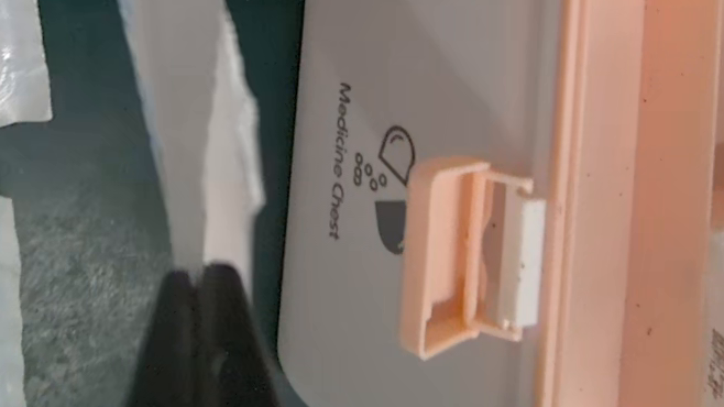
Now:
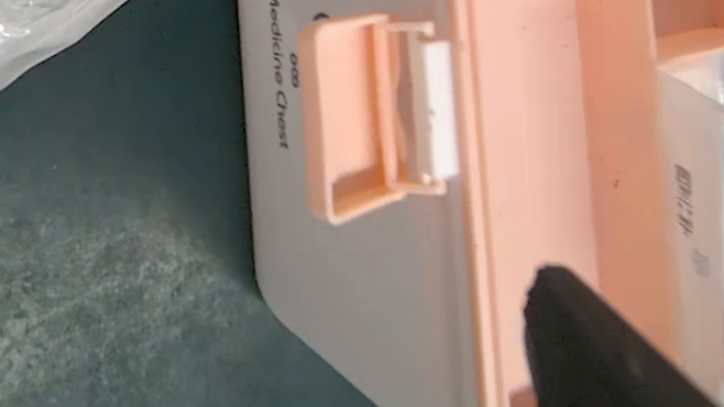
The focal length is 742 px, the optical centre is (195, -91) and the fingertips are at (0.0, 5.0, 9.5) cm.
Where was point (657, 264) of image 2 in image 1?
out of view
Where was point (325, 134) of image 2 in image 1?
[426, 272]
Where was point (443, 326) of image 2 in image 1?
out of view
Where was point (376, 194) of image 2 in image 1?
[455, 329]
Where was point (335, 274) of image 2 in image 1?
[374, 375]
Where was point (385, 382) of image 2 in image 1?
out of view
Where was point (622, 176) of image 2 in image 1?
[656, 326]
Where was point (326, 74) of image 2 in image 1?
[434, 214]
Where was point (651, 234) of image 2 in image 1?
[679, 386]
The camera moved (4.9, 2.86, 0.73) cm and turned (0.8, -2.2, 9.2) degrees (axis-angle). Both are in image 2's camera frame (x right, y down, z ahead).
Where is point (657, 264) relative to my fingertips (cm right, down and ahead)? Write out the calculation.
In image 1: out of view, so can't triangulate
Depth ≈ 22.4 cm
Right of the camera ≈ 14.0 cm
Down from the camera ≈ 10.1 cm
Offset = (right, down, depth) − fingertips = (14.0, 10.1, 22.4) − (0.0, 5.0, 9.5) = (14.0, 5.1, 12.9) cm
Would the fingertips close on that exact spot? no
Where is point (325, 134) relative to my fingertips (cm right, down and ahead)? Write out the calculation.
In image 1: (426, 272)
Lens distortion: small
Without the rotation = (426, 272) rotated by (-0.8, 2.2, -9.2) degrees = (517, 245)
Parallax in x = 517 − 325 = 192 px
Pixels from centre = 517 − 195 = 322 px
Depth = (focal length × move right − pixels from centre × move ahead) / parallax = (742 × 4.9 − 322 × 0.73) / 192 = (3635.8 − 235.06) / 192 = 3400.74 / 192 = 17.7 cm
Right of the camera ≈ 3.1 cm
Down from the camera ≈ 5.1 cm
Offset = (right, down, depth) − fingertips = (3.1, 5.1, 17.7) − (0.0, 5.0, 9.5) = (3.1, 0.1, 8.2) cm
Would the fingertips close on that exact spot? no
